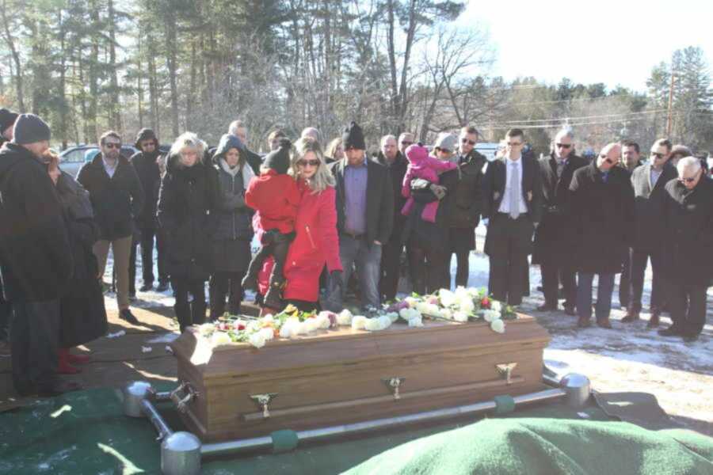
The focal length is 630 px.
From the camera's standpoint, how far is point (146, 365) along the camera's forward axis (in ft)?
15.8

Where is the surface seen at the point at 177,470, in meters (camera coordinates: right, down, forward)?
(-0.77, 1.01, 2.71)

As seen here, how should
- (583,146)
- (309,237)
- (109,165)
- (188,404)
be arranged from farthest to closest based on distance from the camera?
1. (583,146)
2. (109,165)
3. (309,237)
4. (188,404)

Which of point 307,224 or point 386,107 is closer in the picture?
point 307,224

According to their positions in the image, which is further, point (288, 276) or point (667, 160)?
point (667, 160)

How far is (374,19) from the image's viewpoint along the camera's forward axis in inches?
1222

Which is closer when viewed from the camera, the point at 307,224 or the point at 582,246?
the point at 307,224

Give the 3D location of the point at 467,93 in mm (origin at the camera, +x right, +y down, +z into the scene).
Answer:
(6585, -8506, 37031)

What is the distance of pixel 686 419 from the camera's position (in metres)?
3.98

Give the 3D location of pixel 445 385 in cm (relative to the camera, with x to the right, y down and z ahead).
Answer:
(50, 84, 353)

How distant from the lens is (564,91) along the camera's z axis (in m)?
62.8

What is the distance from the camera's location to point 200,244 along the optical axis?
5.08 meters

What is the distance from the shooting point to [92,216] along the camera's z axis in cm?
493

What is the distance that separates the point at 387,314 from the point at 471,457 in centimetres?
241

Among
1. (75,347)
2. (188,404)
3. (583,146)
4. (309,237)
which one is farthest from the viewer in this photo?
(583,146)

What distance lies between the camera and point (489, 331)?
143 inches

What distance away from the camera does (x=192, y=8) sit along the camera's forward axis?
30406mm

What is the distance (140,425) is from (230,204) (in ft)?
7.81

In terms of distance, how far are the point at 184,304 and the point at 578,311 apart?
3.83 metres

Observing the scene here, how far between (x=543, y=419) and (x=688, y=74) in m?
60.7

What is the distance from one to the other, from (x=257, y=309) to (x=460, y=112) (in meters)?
33.4

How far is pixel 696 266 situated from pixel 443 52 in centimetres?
3160

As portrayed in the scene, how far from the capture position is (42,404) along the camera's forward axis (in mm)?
3727
